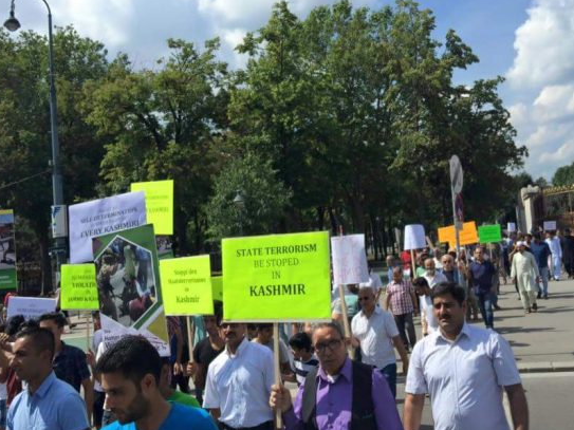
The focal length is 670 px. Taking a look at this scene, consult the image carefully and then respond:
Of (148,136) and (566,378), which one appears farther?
(148,136)

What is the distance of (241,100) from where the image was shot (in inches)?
1505

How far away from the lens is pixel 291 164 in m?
39.8

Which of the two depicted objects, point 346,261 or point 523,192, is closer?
point 346,261

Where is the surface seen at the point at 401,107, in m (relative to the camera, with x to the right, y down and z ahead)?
(6.65, -6.28, 39.08)

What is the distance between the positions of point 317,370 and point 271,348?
224 centimetres

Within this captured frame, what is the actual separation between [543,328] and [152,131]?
98.1ft

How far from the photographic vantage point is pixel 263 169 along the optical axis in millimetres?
34777

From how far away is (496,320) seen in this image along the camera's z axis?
1649cm

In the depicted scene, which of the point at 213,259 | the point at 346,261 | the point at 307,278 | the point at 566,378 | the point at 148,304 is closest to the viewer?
the point at 307,278

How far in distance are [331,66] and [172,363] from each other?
1560 inches

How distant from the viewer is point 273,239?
4541 mm

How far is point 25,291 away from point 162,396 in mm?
45375

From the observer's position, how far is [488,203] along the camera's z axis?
40250 mm

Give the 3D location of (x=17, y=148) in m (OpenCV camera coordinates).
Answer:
(-16.42, -4.06, 41.41)

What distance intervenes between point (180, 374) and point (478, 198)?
1365 inches

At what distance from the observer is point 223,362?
17.4 feet

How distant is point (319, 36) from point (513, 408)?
154 feet

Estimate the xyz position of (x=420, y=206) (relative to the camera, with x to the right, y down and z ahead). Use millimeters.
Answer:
(8050, -512, 40495)

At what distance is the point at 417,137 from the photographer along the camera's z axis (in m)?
36.3

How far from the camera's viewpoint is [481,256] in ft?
47.4

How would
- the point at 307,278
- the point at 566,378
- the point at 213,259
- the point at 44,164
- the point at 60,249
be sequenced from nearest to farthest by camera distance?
the point at 307,278 → the point at 566,378 → the point at 60,249 → the point at 213,259 → the point at 44,164

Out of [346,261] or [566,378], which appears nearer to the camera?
[346,261]
